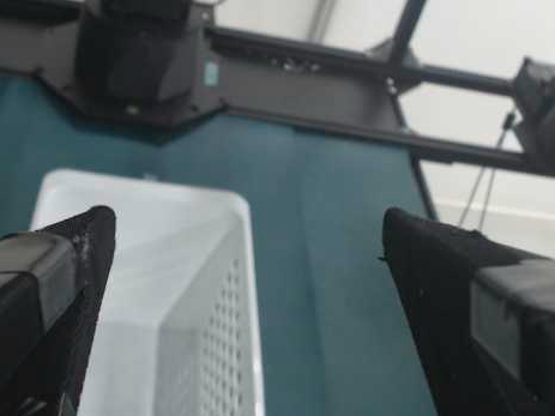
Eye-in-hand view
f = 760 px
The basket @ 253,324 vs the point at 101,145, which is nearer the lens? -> The basket @ 253,324.
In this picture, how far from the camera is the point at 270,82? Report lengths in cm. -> 90.7 centimeters.
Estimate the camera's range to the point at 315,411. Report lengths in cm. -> 57.4 centimeters.
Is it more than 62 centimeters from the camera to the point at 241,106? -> Yes.
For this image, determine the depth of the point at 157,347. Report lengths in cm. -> 58.4 centimeters.
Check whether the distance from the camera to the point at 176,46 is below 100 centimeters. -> Yes.
